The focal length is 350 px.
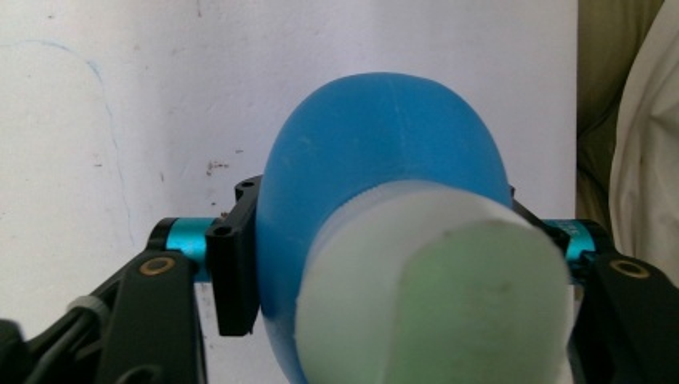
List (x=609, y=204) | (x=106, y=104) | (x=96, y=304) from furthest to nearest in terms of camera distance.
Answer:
(x=609, y=204) > (x=106, y=104) > (x=96, y=304)

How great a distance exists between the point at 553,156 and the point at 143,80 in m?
0.268

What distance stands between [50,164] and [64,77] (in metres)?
0.054

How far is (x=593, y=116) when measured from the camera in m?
0.367

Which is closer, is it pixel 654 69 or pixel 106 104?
pixel 106 104

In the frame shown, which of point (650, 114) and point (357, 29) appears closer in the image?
point (357, 29)

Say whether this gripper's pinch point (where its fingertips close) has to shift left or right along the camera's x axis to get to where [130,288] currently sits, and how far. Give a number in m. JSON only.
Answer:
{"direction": "left", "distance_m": 0.050}

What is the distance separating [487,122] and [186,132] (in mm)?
193

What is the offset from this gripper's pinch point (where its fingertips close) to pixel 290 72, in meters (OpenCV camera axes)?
(-0.040, -0.080, 0.102)

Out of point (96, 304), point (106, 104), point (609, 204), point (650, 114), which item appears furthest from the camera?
point (609, 204)

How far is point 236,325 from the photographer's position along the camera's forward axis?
8.6 cm

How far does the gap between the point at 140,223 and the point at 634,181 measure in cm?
42.3

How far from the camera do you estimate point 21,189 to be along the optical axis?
0.213 m

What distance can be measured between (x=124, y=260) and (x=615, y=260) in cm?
25.0

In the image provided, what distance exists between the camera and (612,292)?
0.066 metres

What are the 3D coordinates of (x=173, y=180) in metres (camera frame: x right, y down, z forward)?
(-0.104, -0.007, 0.218)

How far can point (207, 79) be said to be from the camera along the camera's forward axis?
0.694 feet

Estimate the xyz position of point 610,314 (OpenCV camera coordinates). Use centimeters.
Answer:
(5.0, 2.3, 6.3)

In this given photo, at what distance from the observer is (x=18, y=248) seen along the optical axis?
21.8 centimetres

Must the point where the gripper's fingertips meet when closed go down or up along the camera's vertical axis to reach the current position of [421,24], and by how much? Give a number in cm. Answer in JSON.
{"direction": "up", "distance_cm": 11.1}

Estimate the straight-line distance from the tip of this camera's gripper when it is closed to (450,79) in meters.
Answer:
0.148

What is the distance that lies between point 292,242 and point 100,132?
0.195 metres

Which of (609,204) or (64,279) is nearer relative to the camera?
(64,279)

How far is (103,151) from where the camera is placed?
213 mm

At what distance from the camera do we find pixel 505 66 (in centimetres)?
22.3

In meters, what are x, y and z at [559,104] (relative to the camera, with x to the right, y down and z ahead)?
(0.147, -0.057, 0.228)

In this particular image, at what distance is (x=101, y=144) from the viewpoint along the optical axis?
0.698 feet
